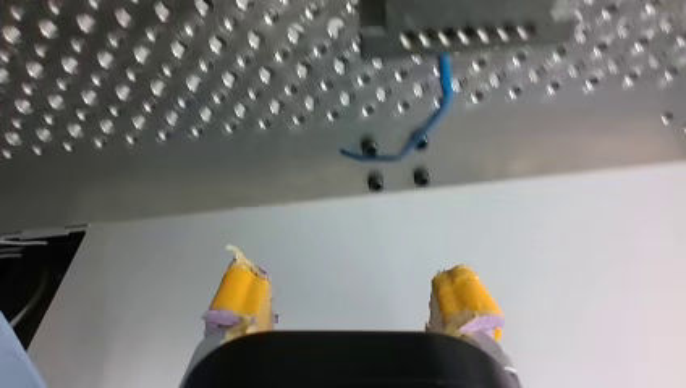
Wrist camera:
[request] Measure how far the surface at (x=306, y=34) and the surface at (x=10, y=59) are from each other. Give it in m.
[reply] Close to 0.155 meters.
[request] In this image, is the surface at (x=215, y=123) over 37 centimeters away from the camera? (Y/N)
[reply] N
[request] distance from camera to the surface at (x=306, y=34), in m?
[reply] 0.241 meters.
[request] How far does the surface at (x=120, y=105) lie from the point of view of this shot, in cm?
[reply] Somewhere near 27.2 centimeters.
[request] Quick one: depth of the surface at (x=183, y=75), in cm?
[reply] Around 25.8 centimeters.
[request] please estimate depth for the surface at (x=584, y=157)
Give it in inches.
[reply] About 11.6 inches.
